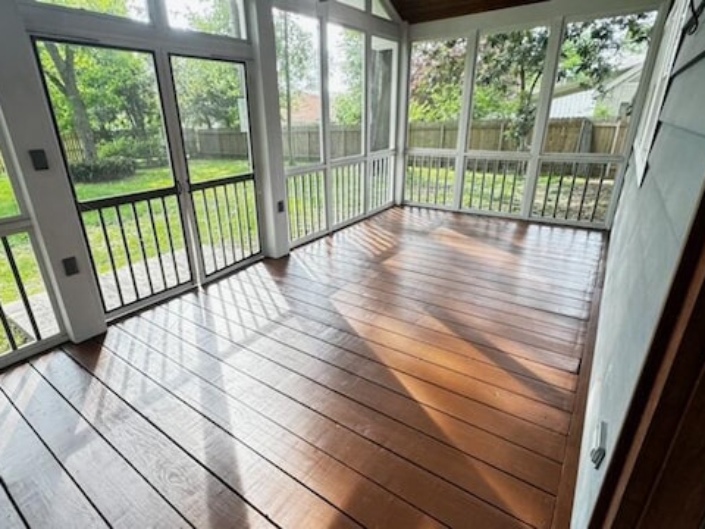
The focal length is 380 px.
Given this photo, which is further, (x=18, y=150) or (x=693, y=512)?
(x=18, y=150)

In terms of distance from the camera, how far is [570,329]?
2.60 metres

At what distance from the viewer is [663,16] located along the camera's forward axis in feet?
12.5

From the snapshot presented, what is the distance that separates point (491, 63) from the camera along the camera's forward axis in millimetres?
4656

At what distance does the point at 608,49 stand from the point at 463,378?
13.1 feet

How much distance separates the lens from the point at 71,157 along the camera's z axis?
220 cm

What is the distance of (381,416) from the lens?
184cm

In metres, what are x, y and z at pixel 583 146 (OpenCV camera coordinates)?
(2.61, -1.35, 4.54)

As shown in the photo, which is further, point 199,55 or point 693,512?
point 199,55

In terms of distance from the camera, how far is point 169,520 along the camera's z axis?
1337mm

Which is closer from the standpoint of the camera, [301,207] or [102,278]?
[102,278]

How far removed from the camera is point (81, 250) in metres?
2.27

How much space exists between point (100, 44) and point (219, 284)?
1.88m

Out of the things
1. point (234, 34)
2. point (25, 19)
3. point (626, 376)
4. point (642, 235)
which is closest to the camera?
point (626, 376)

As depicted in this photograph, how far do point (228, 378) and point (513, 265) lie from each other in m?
2.76

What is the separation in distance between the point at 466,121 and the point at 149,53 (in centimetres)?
382

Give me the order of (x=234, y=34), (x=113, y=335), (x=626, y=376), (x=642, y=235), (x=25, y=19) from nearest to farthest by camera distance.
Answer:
(x=626, y=376)
(x=642, y=235)
(x=25, y=19)
(x=113, y=335)
(x=234, y=34)

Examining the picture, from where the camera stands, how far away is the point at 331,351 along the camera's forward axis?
7.61 feet

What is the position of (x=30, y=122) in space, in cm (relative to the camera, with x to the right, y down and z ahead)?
(-175, -77, 191)

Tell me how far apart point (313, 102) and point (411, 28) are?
6.89 feet

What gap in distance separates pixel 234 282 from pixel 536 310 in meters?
2.41

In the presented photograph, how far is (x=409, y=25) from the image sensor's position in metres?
4.97

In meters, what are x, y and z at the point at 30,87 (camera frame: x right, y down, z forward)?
(-1.73, -0.95, 1.89)
